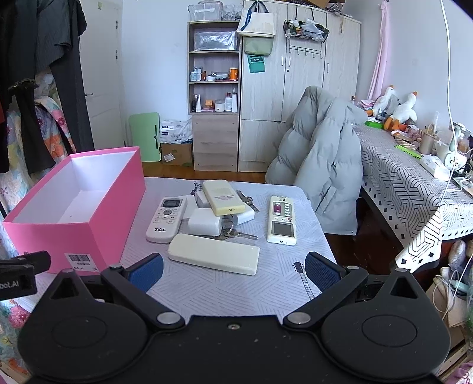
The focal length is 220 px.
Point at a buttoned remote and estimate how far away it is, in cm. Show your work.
Pixel: (282, 219)
Edge pixels: (268, 219), (295, 221)
Size in the image = sqrt((295 - 268)^2 + (221 - 219)^2) = 27 px
True size: about 5.2 cm
Depth = focal length * true size / size in the image = 220 * 5.2 / 27 = 42.4 cm
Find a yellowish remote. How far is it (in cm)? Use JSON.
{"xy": [223, 197], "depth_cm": 40.6}
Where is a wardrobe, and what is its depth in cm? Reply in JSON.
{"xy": [283, 88], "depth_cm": 175.5}
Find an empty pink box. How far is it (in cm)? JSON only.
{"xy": [112, 213], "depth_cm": 30.4}
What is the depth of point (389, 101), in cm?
123.8
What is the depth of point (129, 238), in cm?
36.2
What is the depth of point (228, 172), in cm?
224.6
